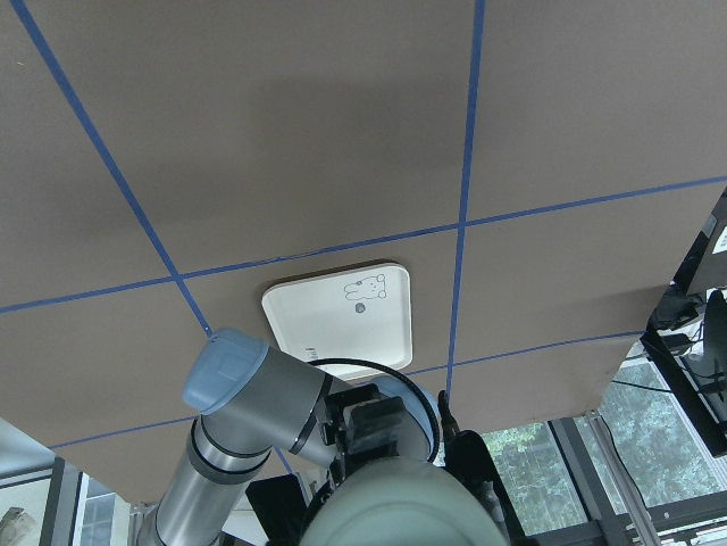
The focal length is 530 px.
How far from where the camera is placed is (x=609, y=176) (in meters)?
0.70

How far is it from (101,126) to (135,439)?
2.407ft

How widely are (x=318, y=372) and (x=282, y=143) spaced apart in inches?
10.12

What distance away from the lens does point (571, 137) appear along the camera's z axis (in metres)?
0.64

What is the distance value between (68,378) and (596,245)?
2.843ft

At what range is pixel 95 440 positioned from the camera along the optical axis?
103.1cm

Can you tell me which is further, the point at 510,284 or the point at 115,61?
the point at 510,284

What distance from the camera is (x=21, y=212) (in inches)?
23.36

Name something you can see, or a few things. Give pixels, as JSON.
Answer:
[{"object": "cup", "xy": [398, 506]}]

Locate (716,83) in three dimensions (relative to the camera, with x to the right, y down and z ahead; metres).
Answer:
(0.413, -0.224, 0.614)

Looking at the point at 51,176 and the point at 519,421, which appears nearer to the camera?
the point at 51,176

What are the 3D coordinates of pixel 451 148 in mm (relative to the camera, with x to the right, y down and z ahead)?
(104, -150, 625)

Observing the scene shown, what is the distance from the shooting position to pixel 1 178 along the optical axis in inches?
21.90

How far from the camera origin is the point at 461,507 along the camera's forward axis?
0.29 meters

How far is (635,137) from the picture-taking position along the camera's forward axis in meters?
0.66

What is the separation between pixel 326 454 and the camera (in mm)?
454

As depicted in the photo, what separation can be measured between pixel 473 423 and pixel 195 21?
1.09 meters

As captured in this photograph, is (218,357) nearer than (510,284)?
Yes
